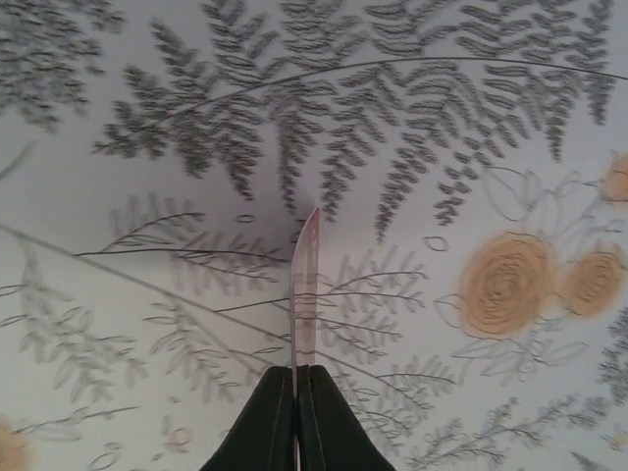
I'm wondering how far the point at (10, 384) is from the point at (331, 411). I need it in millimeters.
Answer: Best guess: 93 mm.
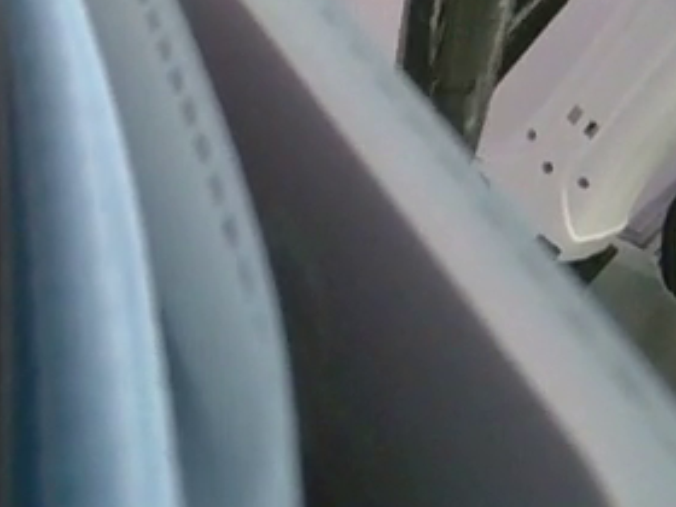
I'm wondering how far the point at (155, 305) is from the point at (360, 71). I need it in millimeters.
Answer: Best guess: 20 mm.
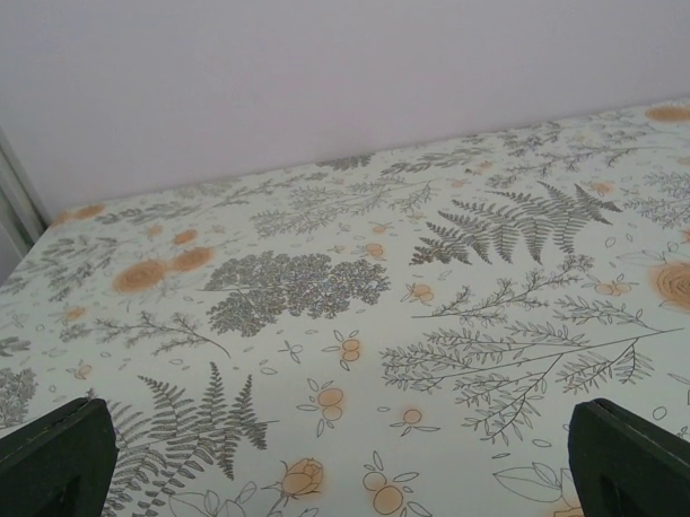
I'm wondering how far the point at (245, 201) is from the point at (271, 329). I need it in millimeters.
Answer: Best guess: 181 mm.
